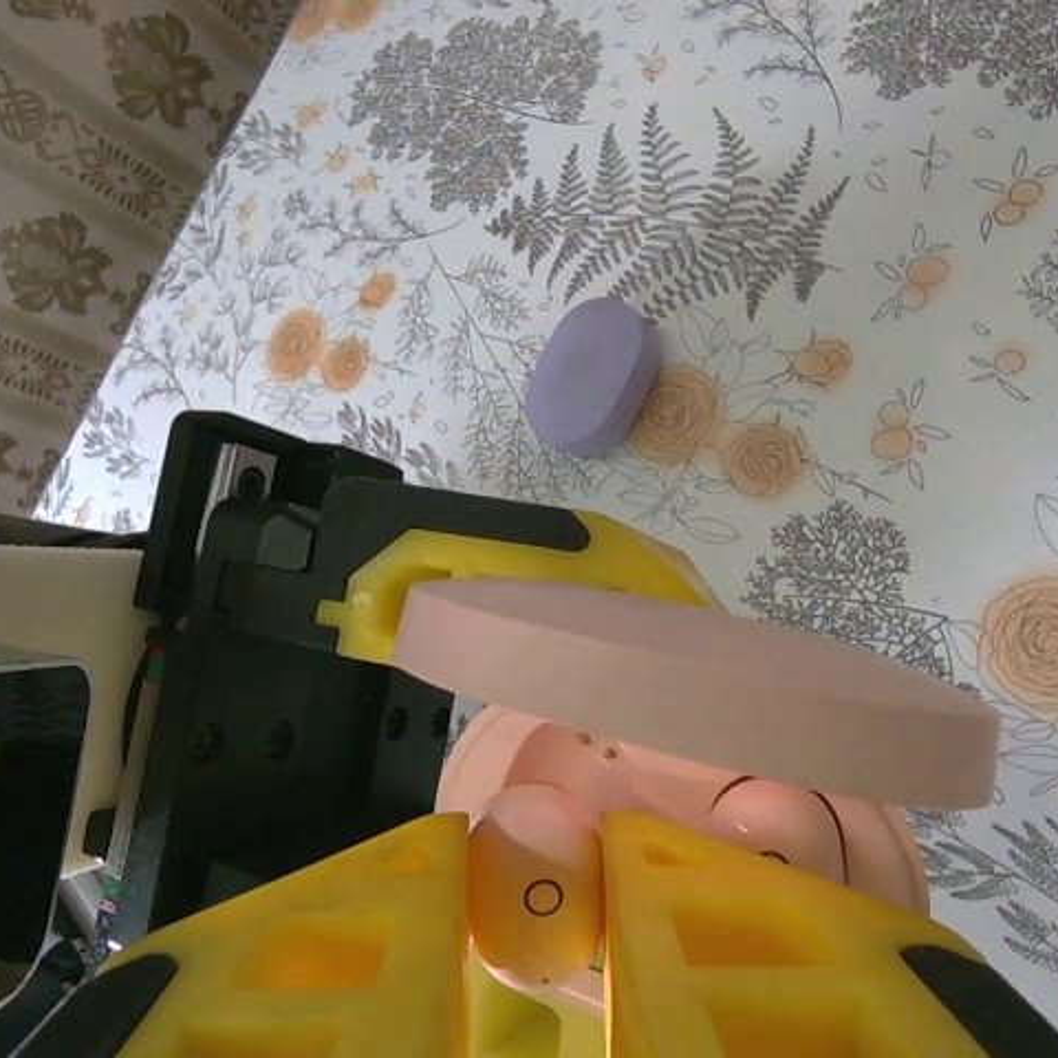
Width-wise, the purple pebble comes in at 44 mm.
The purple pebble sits 318 mm from the camera.
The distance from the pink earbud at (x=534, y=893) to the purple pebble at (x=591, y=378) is 251 mm.
